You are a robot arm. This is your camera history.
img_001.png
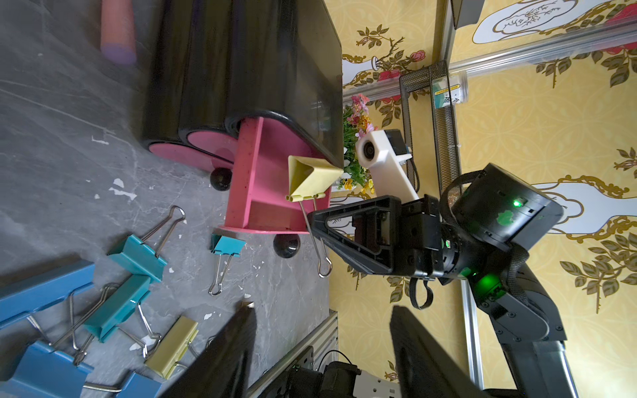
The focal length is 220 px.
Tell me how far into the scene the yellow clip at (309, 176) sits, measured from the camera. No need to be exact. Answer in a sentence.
Looking through the camera, the yellow clip at (309, 176) is about 179 millimetres away.
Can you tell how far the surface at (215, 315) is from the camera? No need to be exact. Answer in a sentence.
From where the picture was taken, the surface at (215, 315) is about 318 millimetres away.
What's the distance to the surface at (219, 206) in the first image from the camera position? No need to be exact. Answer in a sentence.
Looking through the camera, the surface at (219, 206) in the first image is about 339 millimetres away.
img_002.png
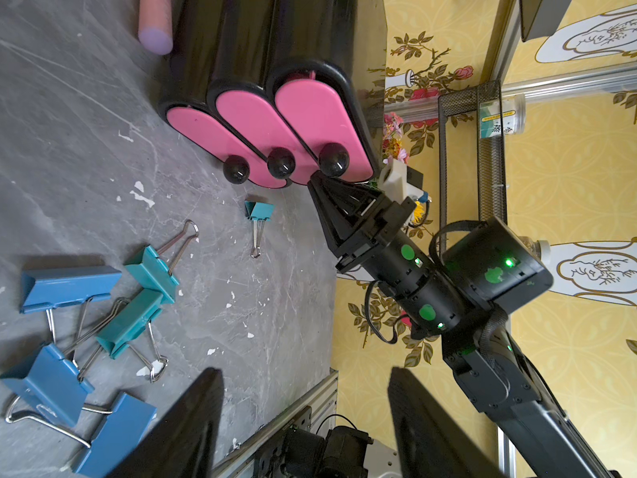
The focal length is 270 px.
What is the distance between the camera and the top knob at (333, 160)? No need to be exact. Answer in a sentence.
Relative to the camera, the top knob at (333, 160) sits at a depth of 249 millimetres.
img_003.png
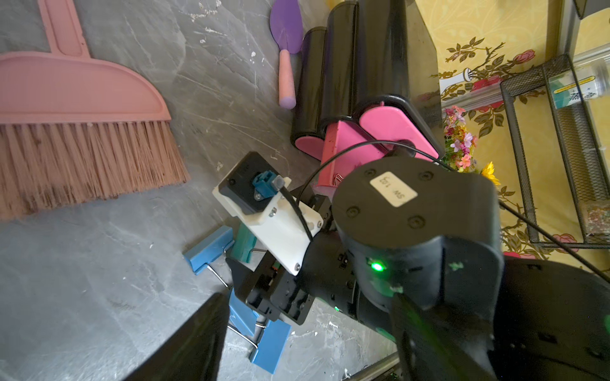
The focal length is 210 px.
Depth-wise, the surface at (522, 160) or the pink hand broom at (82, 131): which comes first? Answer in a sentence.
In the depth comparison of the surface at (522, 160) and the pink hand broom at (82, 131), the closer one is the pink hand broom at (82, 131).
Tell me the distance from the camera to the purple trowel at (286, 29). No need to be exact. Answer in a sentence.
The z-distance from the camera to the purple trowel at (286, 29) is 365 millimetres.
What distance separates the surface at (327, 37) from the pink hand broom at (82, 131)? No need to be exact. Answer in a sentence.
Going straight from the surface at (327, 37) to the pink hand broom at (82, 131) covers 325 millimetres.
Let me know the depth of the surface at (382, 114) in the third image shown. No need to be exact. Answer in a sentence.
The surface at (382, 114) in the third image shown sits 245 millimetres from the camera.
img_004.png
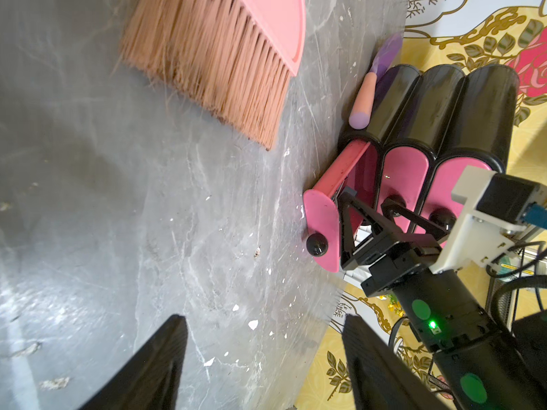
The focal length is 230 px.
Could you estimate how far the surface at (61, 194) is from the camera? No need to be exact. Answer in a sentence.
Measured from the camera, the surface at (61, 194) is 93 millimetres away.
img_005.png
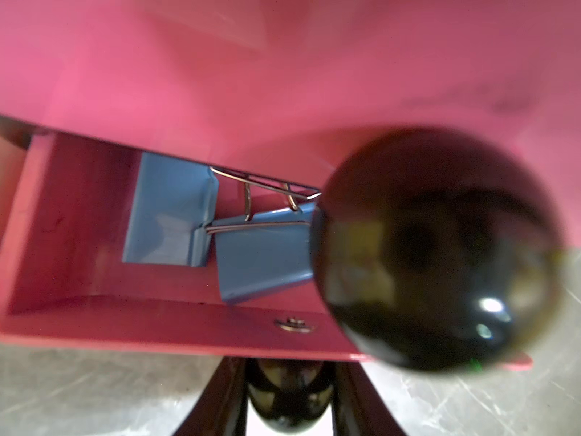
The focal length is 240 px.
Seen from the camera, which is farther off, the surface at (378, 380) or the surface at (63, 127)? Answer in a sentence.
Measured from the camera, the farther of the surface at (378, 380) and the surface at (63, 127) is the surface at (378, 380).
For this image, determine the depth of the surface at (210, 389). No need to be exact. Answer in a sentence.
The scene depth at the surface at (210, 389) is 70 millimetres.
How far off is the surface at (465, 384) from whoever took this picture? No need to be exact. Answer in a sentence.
The depth of the surface at (465, 384) is 139 millimetres.
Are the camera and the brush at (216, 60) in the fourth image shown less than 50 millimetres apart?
No.
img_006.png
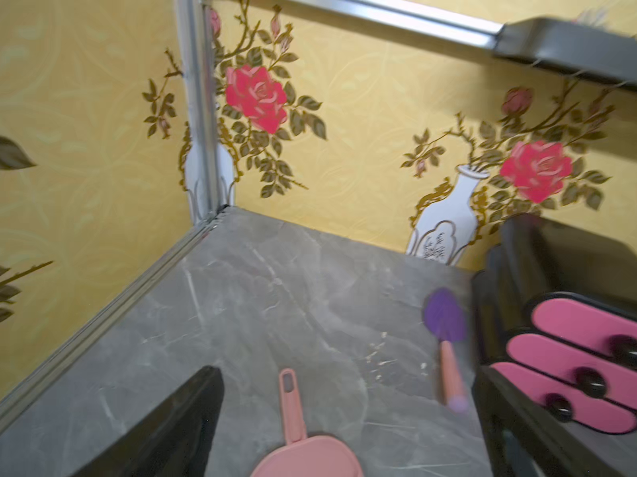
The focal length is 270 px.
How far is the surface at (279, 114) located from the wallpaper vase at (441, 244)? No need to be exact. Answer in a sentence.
The vector from the surface at (279, 114) to the wallpaper vase at (441, 244) has a length of 437 millimetres.
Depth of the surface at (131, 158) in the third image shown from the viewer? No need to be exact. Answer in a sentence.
The picture puts the surface at (131, 158) in the third image shown at a depth of 194 millimetres.
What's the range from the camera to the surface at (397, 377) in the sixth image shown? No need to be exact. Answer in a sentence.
The range from the camera to the surface at (397, 377) in the sixth image shown is 369 millimetres.
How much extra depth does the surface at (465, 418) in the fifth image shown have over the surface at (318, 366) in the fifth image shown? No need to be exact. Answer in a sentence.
The front-to-back separation from the surface at (318, 366) in the fifth image shown back to the surface at (465, 418) in the fifth image shown is 65 millimetres.
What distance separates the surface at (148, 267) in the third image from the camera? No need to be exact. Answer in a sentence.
The surface at (148, 267) in the third image is at a depth of 201 millimetres.
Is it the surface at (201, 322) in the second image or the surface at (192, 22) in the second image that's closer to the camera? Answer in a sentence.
In the comparison between the surface at (201, 322) in the second image and the surface at (192, 22) in the second image, the closer to the camera is the surface at (192, 22) in the second image.
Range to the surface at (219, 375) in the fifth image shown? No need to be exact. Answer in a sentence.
Judging by eye, the surface at (219, 375) in the fifth image shown is 75 millimetres from the camera.
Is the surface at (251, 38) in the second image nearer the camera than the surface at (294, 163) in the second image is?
Yes.
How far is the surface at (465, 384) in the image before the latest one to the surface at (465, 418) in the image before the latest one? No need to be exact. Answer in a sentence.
The actual distance between the surface at (465, 384) in the image before the latest one and the surface at (465, 418) in the image before the latest one is close to 16 millimetres.
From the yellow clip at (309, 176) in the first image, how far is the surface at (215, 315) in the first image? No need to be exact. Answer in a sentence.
Between the yellow clip at (309, 176) in the first image and the surface at (215, 315) in the first image, the distance is 266 millimetres.
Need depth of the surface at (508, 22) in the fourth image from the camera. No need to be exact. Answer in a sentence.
The z-distance from the camera to the surface at (508, 22) in the fourth image is 415 millimetres.
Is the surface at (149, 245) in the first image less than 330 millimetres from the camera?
Yes.
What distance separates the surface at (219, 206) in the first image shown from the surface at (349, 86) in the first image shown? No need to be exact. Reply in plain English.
Straight-line distance, the surface at (219, 206) in the first image shown to the surface at (349, 86) in the first image shown: 687 millimetres.
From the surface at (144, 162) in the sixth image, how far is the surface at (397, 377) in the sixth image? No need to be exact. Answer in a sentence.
The straight-line distance between the surface at (144, 162) in the sixth image and the surface at (397, 377) in the sixth image is 503 millimetres.
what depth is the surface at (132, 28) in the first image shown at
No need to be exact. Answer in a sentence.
The distance between the camera and the surface at (132, 28) in the first image shown comes out to 217 millimetres.
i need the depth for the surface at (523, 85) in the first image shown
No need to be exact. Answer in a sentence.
The estimated depth of the surface at (523, 85) in the first image shown from the camera is 661 millimetres.
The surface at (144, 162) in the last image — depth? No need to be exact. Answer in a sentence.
Looking through the camera, the surface at (144, 162) in the last image is about 461 millimetres away.
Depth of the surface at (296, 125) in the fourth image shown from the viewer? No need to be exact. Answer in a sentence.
The surface at (296, 125) in the fourth image shown lies at roughly 235 millimetres from the camera.
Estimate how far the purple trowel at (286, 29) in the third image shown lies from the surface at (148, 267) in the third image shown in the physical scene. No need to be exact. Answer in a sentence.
The real-world distance between the surface at (148, 267) in the third image shown and the purple trowel at (286, 29) in the third image shown is approximately 381 millimetres.
